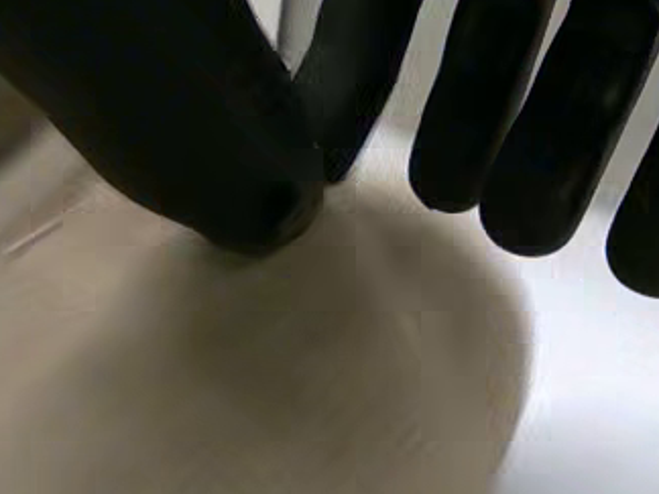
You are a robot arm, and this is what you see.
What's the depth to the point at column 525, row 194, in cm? 12.9 cm
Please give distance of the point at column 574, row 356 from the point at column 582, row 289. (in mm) 92 mm
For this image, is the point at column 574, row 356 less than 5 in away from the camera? no
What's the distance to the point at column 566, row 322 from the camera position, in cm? 33.4 cm
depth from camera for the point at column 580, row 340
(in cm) 31.7 cm
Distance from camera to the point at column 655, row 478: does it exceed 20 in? no
